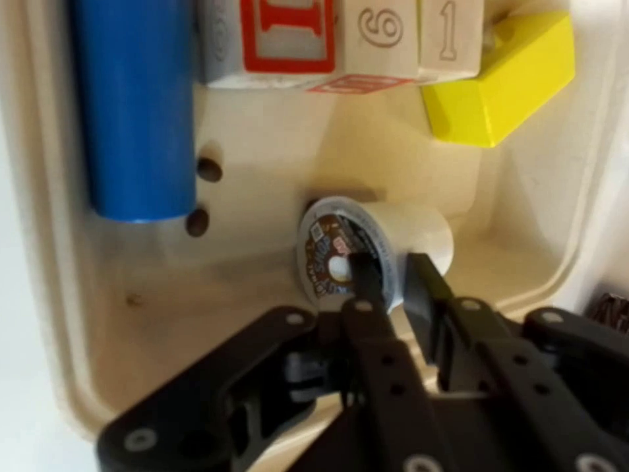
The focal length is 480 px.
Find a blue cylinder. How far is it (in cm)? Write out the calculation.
Location: (132, 31)
Opposite edges: (82, 111), (193, 109)
Span in pixels = √((193 - 82)² + (111 - 109)²) = 111 px
Real span ≈ 2.8 cm
Distance = focal length · real span / span in pixels = 480 · 2.8 / 111 = 12.1 cm
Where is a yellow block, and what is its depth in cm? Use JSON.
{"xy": [480, 106], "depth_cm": 18.4}
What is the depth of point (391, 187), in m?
0.213
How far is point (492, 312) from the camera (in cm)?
12.6
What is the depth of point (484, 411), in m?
0.092
